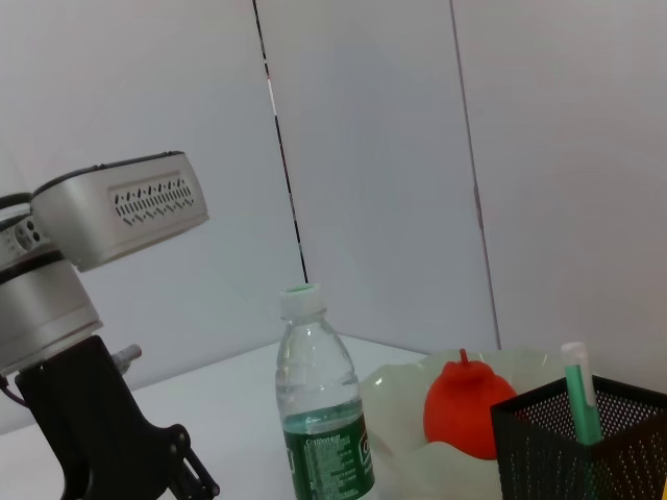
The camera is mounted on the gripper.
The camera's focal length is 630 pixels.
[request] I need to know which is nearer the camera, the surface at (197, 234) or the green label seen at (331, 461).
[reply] the green label seen at (331, 461)
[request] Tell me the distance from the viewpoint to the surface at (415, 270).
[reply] 79 centimeters
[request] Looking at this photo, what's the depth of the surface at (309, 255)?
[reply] 101 centimeters
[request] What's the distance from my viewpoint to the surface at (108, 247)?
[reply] 32 centimeters
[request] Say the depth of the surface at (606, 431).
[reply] 37 centimeters
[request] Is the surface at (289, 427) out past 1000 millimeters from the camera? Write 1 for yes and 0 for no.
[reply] 0
